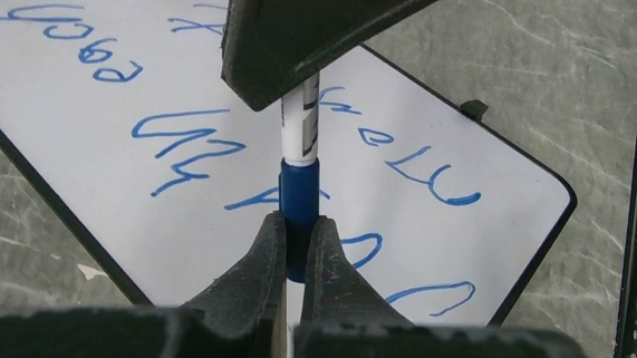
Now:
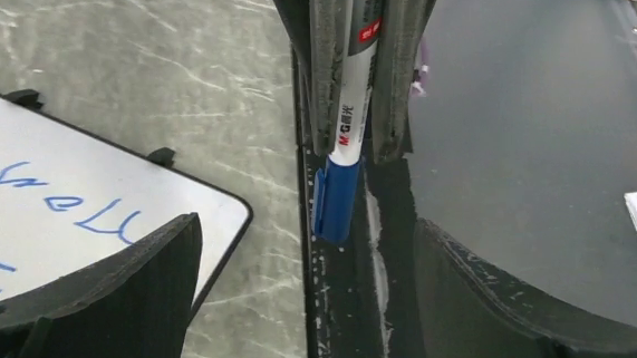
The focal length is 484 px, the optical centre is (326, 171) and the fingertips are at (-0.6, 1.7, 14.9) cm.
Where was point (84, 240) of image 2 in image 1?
[395, 183]
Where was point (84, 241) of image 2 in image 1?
[395, 184]
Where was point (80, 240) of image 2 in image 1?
[391, 182]
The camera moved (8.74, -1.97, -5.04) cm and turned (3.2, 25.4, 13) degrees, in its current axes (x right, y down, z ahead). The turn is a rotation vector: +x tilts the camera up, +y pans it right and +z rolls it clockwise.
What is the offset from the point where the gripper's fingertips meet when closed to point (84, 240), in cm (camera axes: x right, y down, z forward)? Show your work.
Same point in image 1: (395, 183)
Lens distortion: small
With the camera's turn undone = (395, 183) rotated by (-3.2, -25.4, -13) degrees = (181, 220)
Parallax in x = 181 - 84 = 97 px
Pixels from centre = 181 - 326 = -145 px
Depth = (focal length · move right - pixels from centre · move ahead) / parallax = (484 · 8.74 - (-145) · (-5.04)) / 97 = (4230.16 - 730.8) / 97 = 3499.36 / 97 = 36.1 cm
Right of the camera ≈ -18.3 cm
Down from the camera ≈ 5.2 cm
From the fingertips = (right, down, depth) - fingertips = (-18.3, 5.2, 36.1) - (-0.6, 1.7, 14.9) = (-17.7, 3.5, 21.2) cm
If I closed now, would that point be between the fingertips? no
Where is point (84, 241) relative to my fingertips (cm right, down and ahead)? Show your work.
Same point in image 1: (395, 184)
Lens distortion: small
With the camera's turn undone = (395, 184) rotated by (-3.2, -25.4, -13) degrees = (182, 221)
Parallax in x = 182 - 84 = 98 px
Pixels from centre = 182 - 326 = -144 px
Depth = (focal length · move right - pixels from centre · move ahead) / parallax = (484 · 8.74 - (-144) · (-5.04)) / 98 = (4230.16 - 725.76) / 98 = 3504.4 / 98 = 35.8 cm
Right of the camera ≈ -18.2 cm
Down from the camera ≈ 5.2 cm
From the fingertips = (right, down, depth) - fingertips = (-18.2, 5.2, 35.8) - (-0.6, 1.7, 14.9) = (-17.6, 3.5, 20.9) cm
If I closed now, would that point be between the fingertips? no
